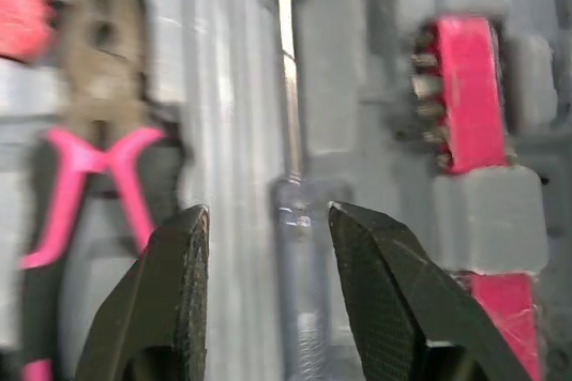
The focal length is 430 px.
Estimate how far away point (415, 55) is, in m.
0.127
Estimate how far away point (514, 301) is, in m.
0.114
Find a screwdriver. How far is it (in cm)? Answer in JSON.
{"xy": [301, 260], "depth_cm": 12.2}
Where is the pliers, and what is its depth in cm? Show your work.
Position in the image: (108, 136)
Edges: (32, 189), (176, 205)
Span in the image = sqrt((176 - 32)^2 + (205 - 189)^2) = 145 px
Physical span: about 4.1 cm
Depth = focal length * physical span / span in the image = 430 * 4.1 / 145 = 12.2 cm
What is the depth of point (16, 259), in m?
0.121
